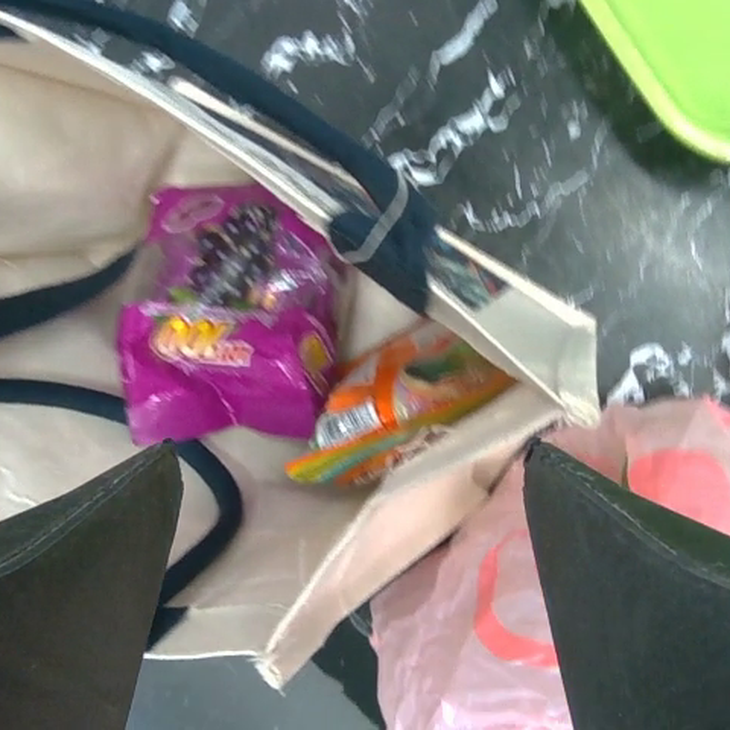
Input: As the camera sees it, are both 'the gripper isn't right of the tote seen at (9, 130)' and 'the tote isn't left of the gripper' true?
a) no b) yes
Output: a
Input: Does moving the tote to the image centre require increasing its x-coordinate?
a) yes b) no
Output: a
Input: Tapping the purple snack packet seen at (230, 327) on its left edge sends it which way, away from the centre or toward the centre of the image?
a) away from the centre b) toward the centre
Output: b
